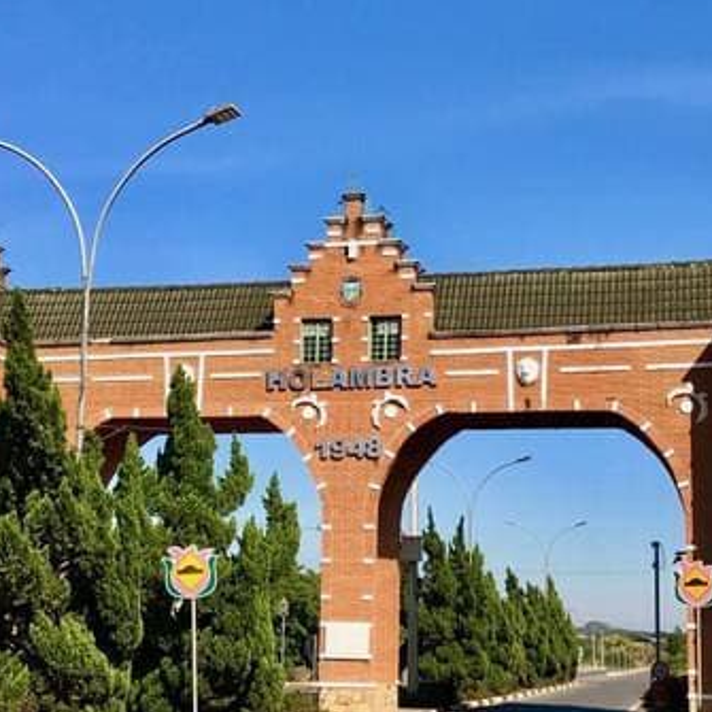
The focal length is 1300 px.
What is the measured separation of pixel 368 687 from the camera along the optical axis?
35.0 m

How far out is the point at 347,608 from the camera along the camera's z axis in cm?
3586

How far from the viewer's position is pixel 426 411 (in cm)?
3627

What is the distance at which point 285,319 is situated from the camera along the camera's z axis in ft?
124

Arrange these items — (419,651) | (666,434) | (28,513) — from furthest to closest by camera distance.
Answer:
(419,651) > (666,434) > (28,513)

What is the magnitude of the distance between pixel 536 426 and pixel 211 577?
1867cm

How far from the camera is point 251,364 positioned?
124ft

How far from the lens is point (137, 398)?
3847cm

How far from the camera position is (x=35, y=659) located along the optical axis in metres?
16.9

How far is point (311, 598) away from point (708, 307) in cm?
3229

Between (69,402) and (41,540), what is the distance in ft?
73.1

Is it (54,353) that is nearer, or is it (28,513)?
(28,513)

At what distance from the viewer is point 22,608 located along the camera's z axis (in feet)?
55.1

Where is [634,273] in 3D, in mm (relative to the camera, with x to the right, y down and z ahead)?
(7918, -2339, 37363)

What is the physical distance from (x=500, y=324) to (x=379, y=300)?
3.49 meters

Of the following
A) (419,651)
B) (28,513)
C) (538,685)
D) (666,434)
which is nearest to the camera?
(28,513)

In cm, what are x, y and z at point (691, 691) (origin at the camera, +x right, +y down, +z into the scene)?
(838, 838, 3211)

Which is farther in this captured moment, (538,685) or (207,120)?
(538,685)

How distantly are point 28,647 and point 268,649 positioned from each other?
6699 millimetres

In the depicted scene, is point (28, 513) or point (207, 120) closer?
point (28, 513)

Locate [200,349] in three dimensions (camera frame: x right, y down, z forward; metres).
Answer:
(-4.54, -0.17, 38.23)

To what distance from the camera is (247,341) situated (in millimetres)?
37973

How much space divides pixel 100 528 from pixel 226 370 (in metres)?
20.4
